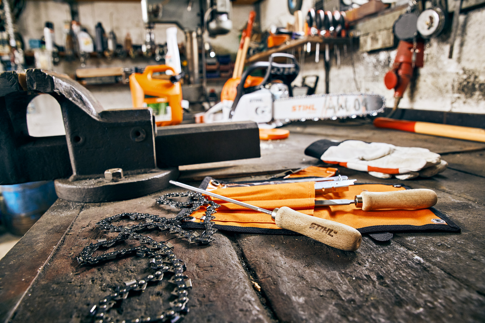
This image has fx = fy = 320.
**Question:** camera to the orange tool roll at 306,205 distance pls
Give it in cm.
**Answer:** 40.7

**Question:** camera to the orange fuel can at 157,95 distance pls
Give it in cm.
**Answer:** 110.2

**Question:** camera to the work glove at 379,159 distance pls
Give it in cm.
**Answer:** 57.6

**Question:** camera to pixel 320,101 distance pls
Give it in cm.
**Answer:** 95.1

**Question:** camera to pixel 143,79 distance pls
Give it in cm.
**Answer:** 107.9

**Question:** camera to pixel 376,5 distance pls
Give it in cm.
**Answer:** 118.4

